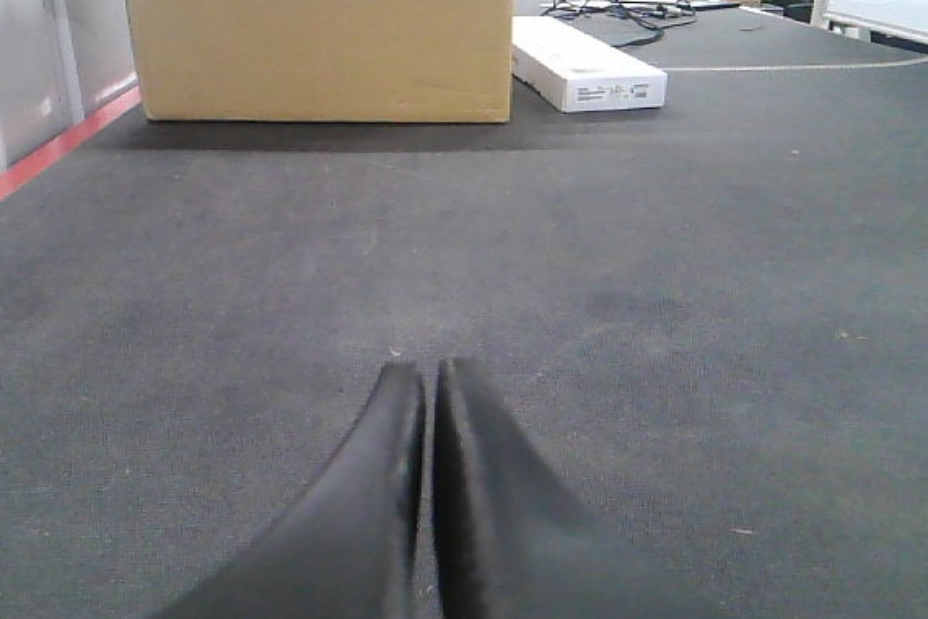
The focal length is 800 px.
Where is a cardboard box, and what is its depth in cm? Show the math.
Location: (269, 13)
Edges: (129, 16), (510, 16)
Apparent size = 510 - 129 = 381 px
True size ≈ 44.6 cm
Distance = focal length · true size / apparent size = 800 · 44.6 / 381 = 93.6 cm
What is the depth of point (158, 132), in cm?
96.5
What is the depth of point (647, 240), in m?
0.649
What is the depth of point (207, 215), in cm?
70.8
